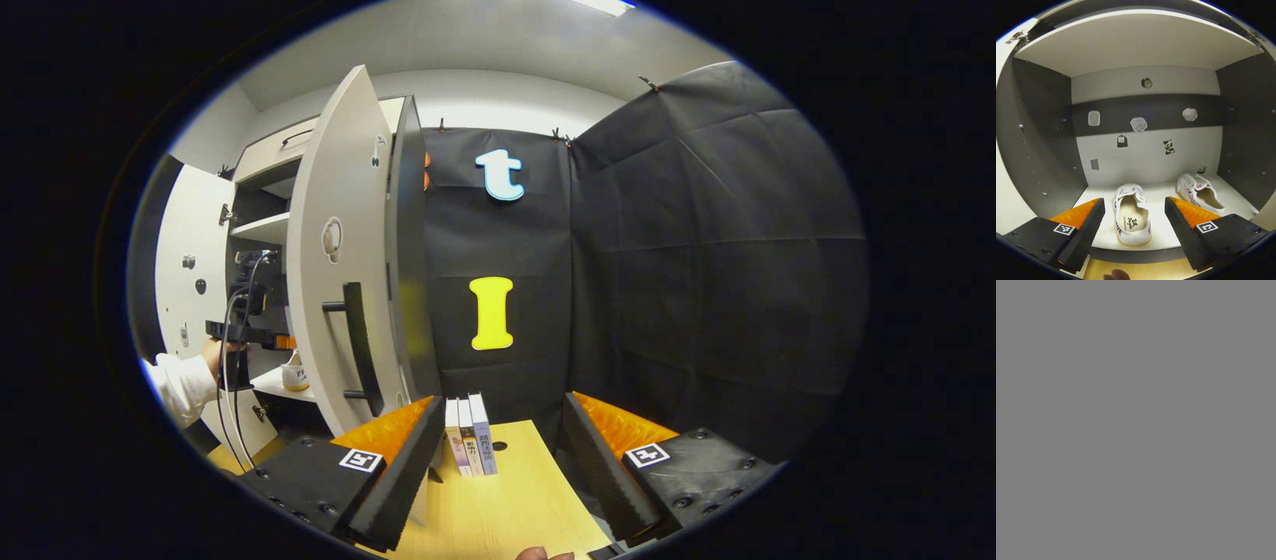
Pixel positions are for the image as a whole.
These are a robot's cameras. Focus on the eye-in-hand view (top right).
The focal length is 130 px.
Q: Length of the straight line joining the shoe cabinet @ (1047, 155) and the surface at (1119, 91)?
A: 0.272 metres.
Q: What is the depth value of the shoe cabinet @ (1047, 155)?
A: 0.221 metres.
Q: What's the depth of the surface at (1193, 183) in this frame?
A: 0.262 metres.
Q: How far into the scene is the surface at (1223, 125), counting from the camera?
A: 0.340 metres.
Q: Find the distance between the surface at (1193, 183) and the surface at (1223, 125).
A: 0.247 metres.
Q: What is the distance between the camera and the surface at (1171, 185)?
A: 0.378 metres.
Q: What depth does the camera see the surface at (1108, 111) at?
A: 0.348 metres.
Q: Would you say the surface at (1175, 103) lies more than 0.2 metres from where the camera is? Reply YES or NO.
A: YES.
